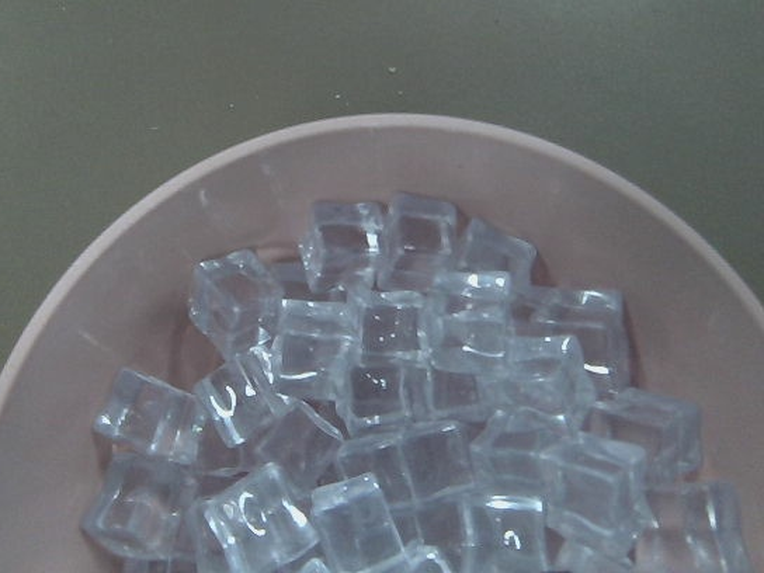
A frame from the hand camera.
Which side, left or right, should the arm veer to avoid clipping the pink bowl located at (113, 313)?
right

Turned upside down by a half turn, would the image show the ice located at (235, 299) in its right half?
yes

